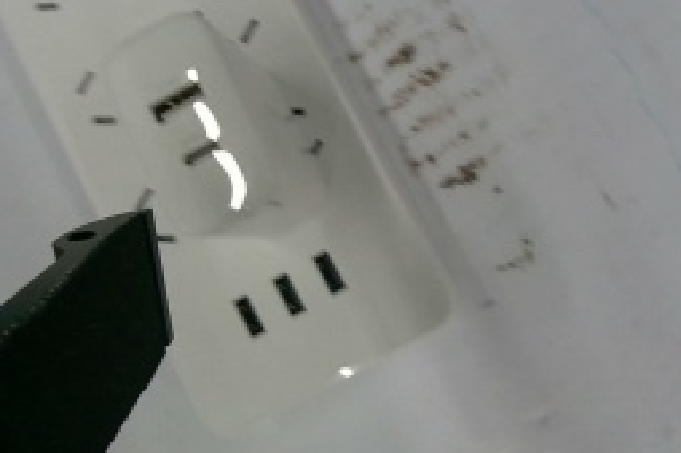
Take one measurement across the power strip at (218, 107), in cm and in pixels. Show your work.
True span ≈ 8.5 cm
Edges: (82, 177), (323, 54)
Span in the image = √((323 - 82)² + (177 - 54)²) = 271 px
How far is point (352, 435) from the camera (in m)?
0.20
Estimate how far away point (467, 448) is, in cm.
19.4
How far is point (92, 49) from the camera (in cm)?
18.2
